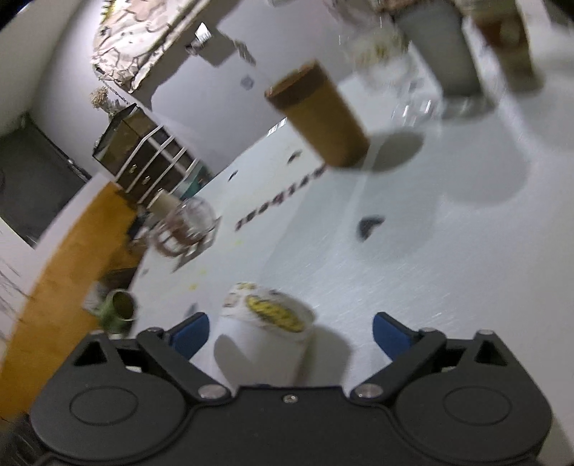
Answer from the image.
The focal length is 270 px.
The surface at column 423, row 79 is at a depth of 30.9 centimeters.
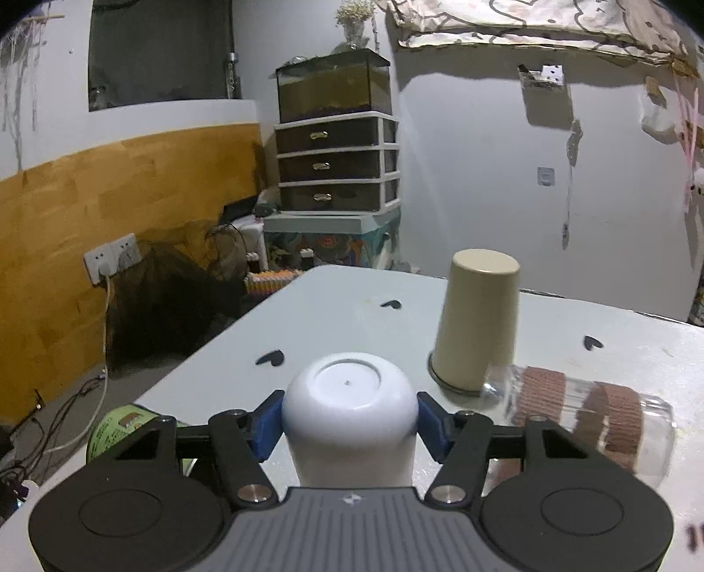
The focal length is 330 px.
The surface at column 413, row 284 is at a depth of 45.2 centimeters.
